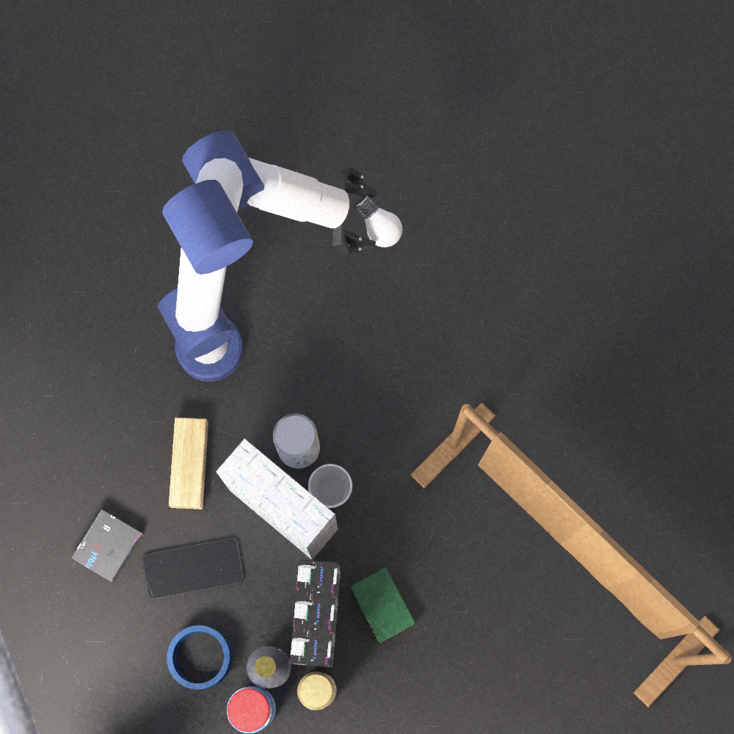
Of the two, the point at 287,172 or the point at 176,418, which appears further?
the point at 176,418

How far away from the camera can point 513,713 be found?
2174mm

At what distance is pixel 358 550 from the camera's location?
7.299 feet

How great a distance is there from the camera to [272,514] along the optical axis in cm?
202.3

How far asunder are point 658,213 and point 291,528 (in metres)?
0.809

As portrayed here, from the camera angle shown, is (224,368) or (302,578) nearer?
(302,578)

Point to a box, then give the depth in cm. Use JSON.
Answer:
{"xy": [107, 546], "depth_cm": 219.8}

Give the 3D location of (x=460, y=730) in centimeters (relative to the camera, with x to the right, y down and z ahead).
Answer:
(14.0, 54.4, 216.8)

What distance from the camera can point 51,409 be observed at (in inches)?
89.42

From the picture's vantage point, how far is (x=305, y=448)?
2.135 m

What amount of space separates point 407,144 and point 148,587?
820 mm

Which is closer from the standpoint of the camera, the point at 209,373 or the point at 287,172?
the point at 287,172

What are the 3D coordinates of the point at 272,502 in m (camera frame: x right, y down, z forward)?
(-0.132, 0.189, 2.026)

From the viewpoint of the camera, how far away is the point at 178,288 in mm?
1949

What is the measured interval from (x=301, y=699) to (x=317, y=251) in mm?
711

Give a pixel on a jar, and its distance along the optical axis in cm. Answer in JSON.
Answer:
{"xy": [251, 709], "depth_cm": 206.2}

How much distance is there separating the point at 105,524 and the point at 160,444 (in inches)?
5.95

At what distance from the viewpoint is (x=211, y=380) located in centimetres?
226.9

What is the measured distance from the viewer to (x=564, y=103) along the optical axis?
7.804 feet
